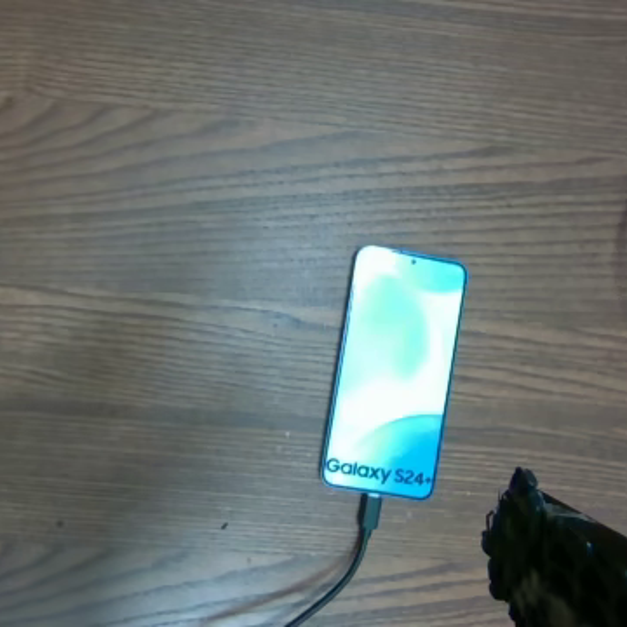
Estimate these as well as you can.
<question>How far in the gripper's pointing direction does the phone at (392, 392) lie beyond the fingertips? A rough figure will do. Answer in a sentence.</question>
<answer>Along the tool axis, the phone at (392, 392) sits beyond the tool tip by 0.24 m.</answer>
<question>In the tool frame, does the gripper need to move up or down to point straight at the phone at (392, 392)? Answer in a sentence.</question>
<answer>To aim directly at the phone at (392, 392), the end effector must shift, in its own frame, down.</answer>
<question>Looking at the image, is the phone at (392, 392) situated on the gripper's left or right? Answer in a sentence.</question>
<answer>To grasp the phone at (392, 392), the jaws have to slide right.</answer>
